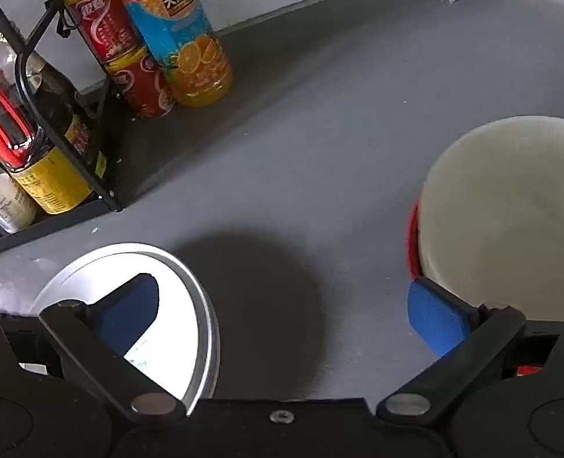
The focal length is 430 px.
The z-distance from the camera to the bare counter located at 327,141 is 43.9 cm.
Seen from the camera, the orange juice bottle located at 166,8 lies at a depth of 41.5 cm.
Of the spot at pixel 32,60 and the white plate located at 177,315, the lower depth value goes to the white plate located at 177,315.
Measured from the camera, the cream bowl located at 542,216 is 27.6 cm away.
The camera is separated from the spot at pixel 323,374 by 31.0 cm.
From the viewpoint of this photo, the spot at pixel 263,58 is 56.4 cm away.
